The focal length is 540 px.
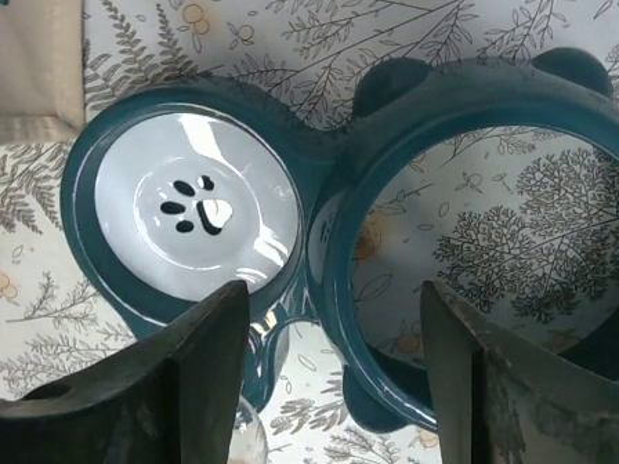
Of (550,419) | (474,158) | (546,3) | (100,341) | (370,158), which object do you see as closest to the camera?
(550,419)

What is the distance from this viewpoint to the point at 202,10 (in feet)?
0.77

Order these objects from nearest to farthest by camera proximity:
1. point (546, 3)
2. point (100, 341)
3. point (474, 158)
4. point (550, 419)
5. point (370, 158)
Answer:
point (550, 419) < point (370, 158) < point (546, 3) < point (474, 158) < point (100, 341)

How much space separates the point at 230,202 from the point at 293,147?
4.3 cm

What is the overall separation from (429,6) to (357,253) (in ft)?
0.38

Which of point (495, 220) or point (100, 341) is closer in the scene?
point (495, 220)

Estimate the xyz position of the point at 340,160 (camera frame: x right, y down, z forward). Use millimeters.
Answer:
(12, -28, 212)

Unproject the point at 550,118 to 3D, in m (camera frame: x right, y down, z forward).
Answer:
(0.082, -0.039, 0.179)

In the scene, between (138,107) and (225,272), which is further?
(225,272)

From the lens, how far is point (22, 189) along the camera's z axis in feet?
0.91

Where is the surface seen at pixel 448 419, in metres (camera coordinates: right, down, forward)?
(0.029, 0.039, 0.111)

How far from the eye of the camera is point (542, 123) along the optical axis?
7.10 inches

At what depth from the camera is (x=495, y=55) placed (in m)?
0.23

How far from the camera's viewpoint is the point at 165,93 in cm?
21.8

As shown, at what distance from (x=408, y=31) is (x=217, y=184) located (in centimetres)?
10.5

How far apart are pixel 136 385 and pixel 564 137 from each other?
0.22 meters

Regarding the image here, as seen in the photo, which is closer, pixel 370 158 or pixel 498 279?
pixel 370 158

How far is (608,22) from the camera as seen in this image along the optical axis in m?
0.22

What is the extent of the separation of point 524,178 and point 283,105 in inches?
4.51

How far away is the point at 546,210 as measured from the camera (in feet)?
0.81

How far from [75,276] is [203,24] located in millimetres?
148

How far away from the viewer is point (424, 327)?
14.2 cm

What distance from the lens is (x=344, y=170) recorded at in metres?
0.20
